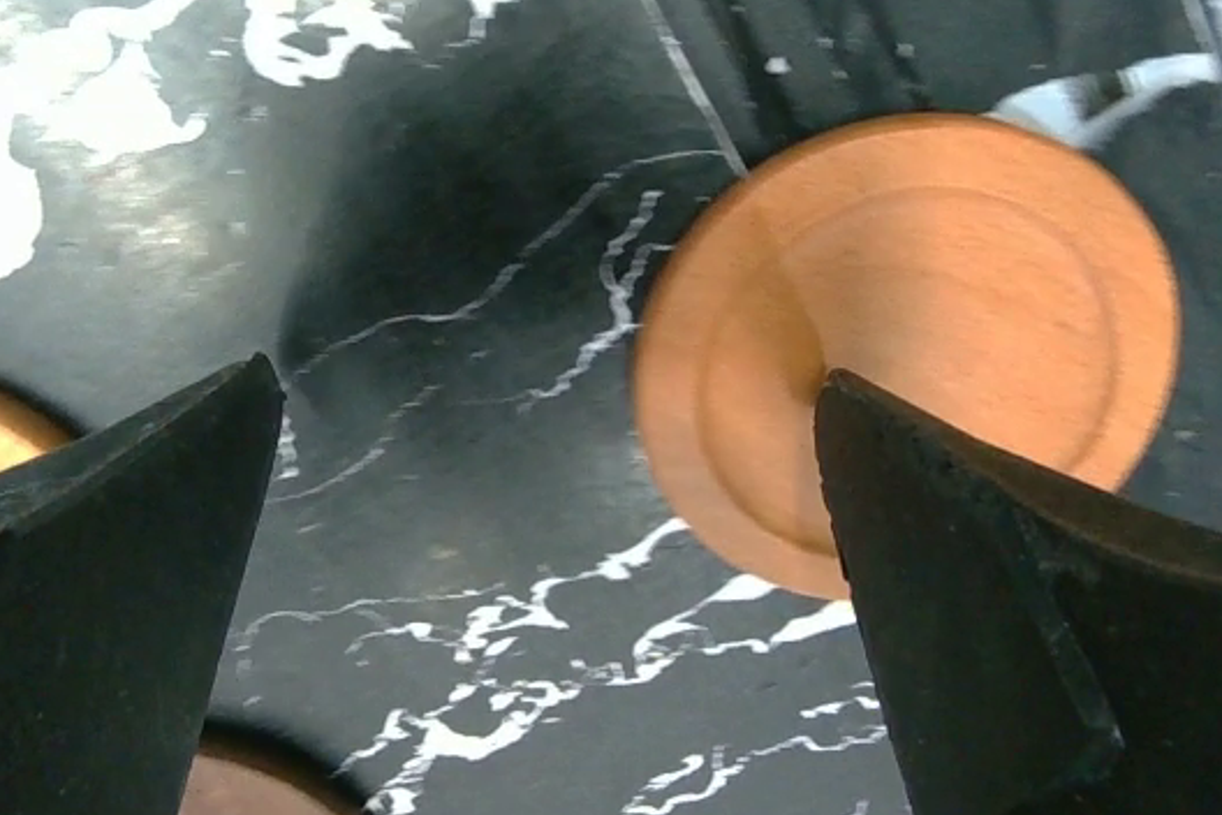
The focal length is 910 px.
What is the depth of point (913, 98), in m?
0.14
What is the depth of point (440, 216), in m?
0.15
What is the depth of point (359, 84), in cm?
14.0
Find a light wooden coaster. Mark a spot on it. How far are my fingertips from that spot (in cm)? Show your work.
Where the fingertips would meet: at (541, 392), depth ≈ 14.9 cm
Light wooden coaster: at (957, 260), depth ≈ 14.4 cm
Forward = object depth − fingertip depth = 14.4 − 14.9 = -0.5 cm
Right of the fingertips ≈ 6.6 cm
Down from the fingertips ≈ -2.2 cm
Straight-line distance = √(forward² + right² + down²) = √((-0.5)² + 6.6² + (-2.2)²) = 7.0 cm
